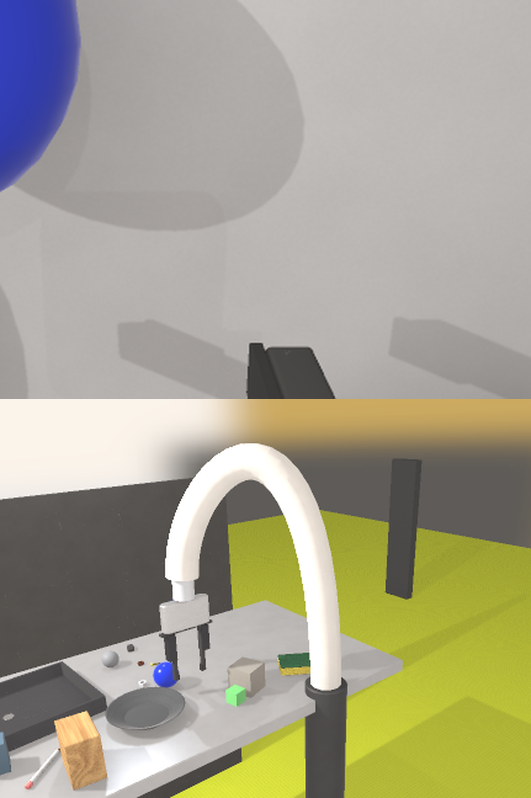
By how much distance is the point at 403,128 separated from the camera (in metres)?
0.131

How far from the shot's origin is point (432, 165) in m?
0.135

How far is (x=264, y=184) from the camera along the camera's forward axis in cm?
13.0

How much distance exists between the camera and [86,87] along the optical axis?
0.375 ft
